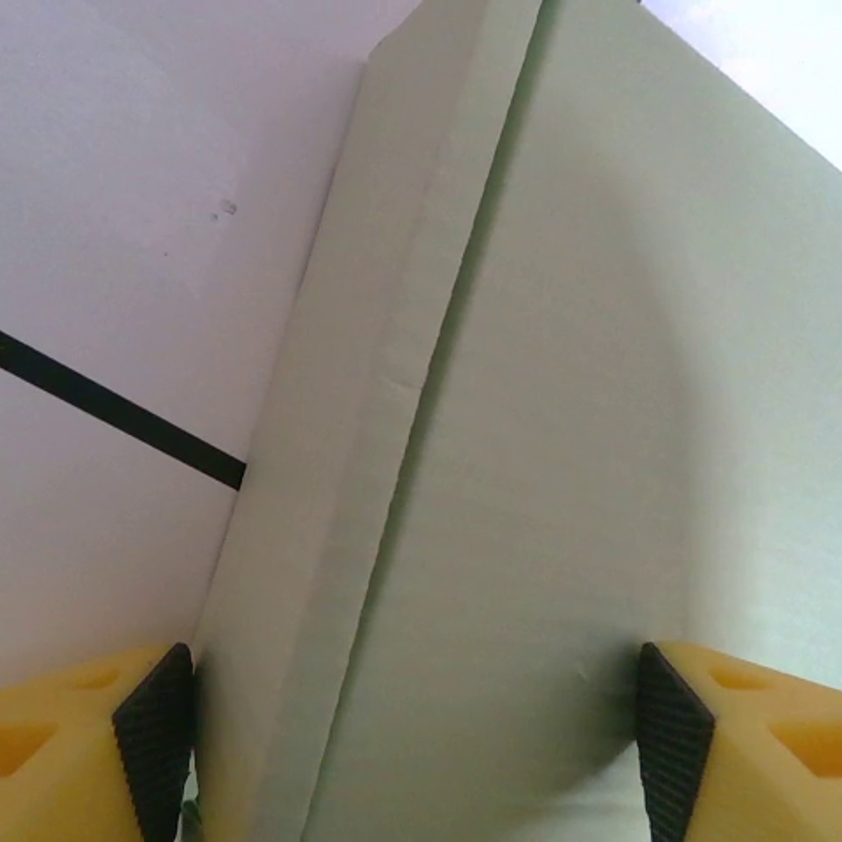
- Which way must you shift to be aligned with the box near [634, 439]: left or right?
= right
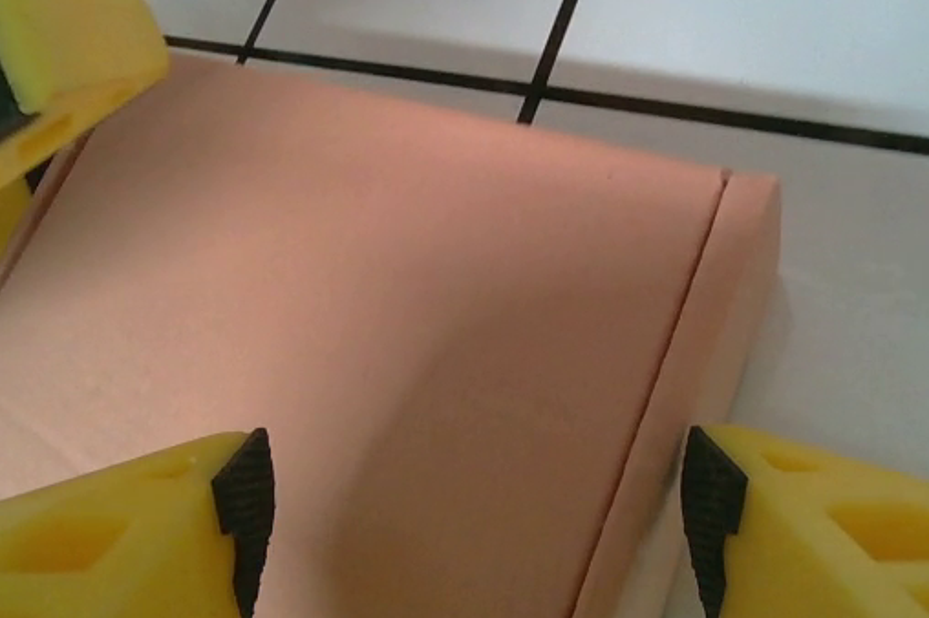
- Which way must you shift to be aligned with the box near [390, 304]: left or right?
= left
